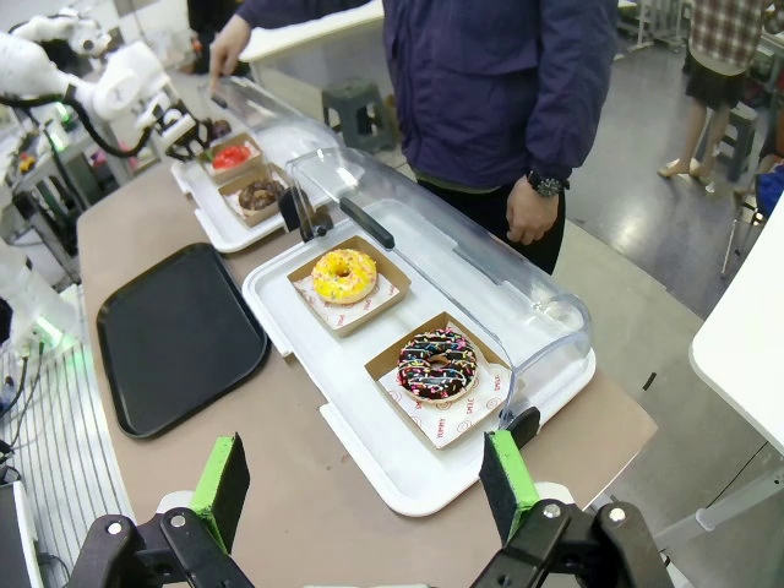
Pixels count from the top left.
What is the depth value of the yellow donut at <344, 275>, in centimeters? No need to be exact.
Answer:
That's 64 centimeters.
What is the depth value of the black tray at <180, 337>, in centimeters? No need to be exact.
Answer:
That's 64 centimeters.
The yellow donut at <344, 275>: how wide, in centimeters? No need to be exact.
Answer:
Approximately 9 centimeters.
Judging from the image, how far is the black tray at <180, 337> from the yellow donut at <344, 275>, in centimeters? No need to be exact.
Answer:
It's about 28 centimeters.
